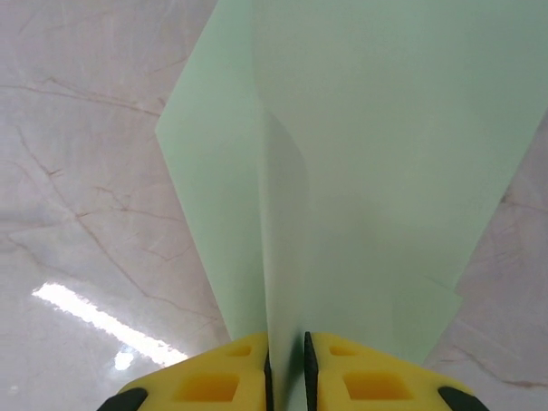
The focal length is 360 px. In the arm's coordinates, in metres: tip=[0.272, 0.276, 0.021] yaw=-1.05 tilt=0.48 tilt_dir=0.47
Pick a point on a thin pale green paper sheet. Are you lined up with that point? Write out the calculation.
Thin pale green paper sheet: at (385, 132)
Where the gripper would land: (291, 349)
Offset right in the picture ≈ 0.026 m
Offset up in the picture ≈ 0.058 m
Picture right, in the arm's axes = (cos(yaw), sin(yaw)) = (cos(-1.05), sin(-1.05)) = (0.498, -0.867)
Picture up, in the arm's axes = (-sin(yaw), cos(yaw)) = (0.867, 0.498)
Move = offset right × picture right + offset up × picture up = 0.026 × (0.498, -0.867) + 0.058 × (0.867, 0.498) = (0.063, 0.006) m
Goal = tip + move = (0.272, 0.276) + (0.063, 0.006) = (0.335, 0.282) m
Distance to move = √(0.063² + 0.006²) = 0.063 m
Lined up (within 0.02 m)? 0.063 ≥ 0.02, so no
